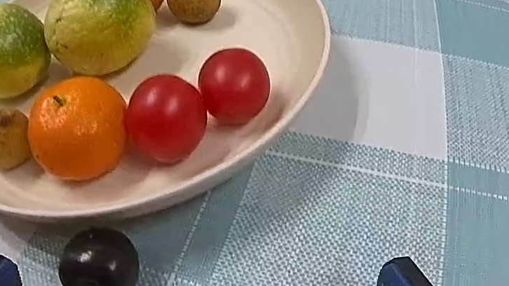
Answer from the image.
Sliding the camera sideways to get the glossy red tomato seen at (x=164, y=117) out of the shot quickest, which way should it move, right or left? Answer: Right.
If the image is split into two equal columns numbered 0 and 1 from the left, which holds the glossy red tomato seen at (x=164, y=117), column 1 or column 0? Answer: Column 0.
